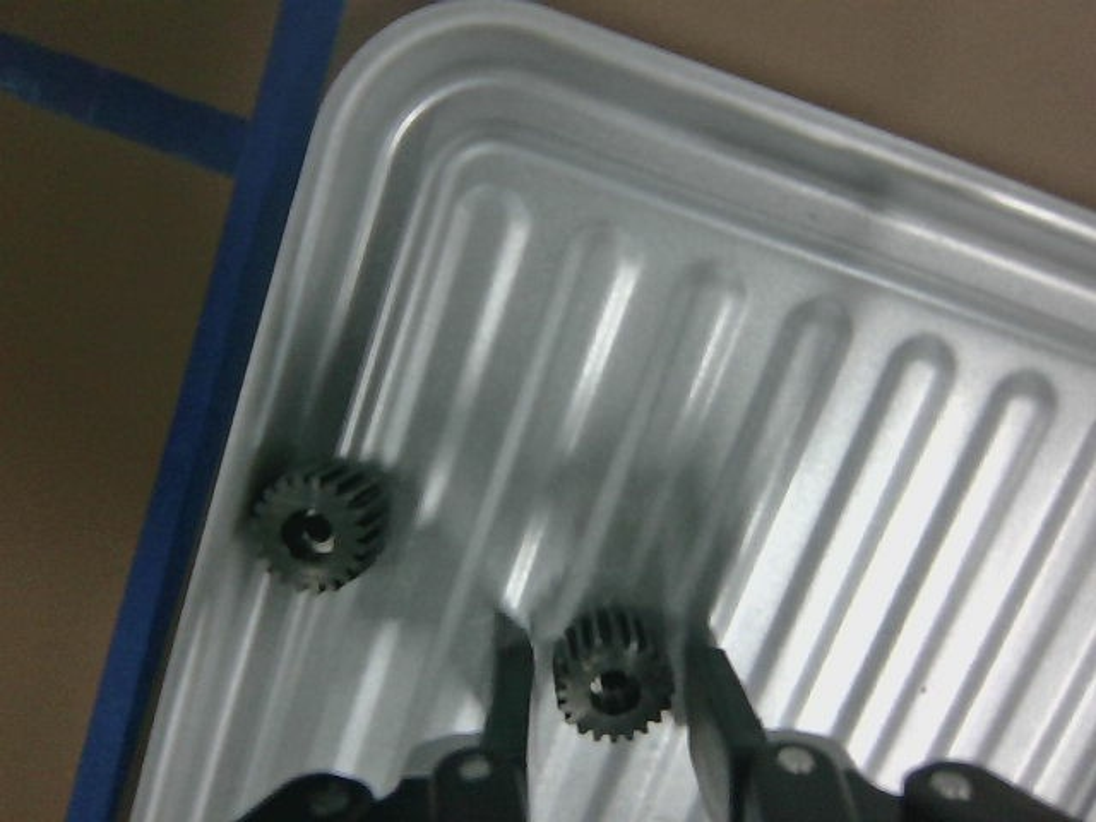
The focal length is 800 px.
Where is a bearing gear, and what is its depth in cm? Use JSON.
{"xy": [613, 677], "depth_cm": 14.7}
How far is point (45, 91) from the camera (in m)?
0.136
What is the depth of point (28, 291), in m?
0.143
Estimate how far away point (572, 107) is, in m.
0.131
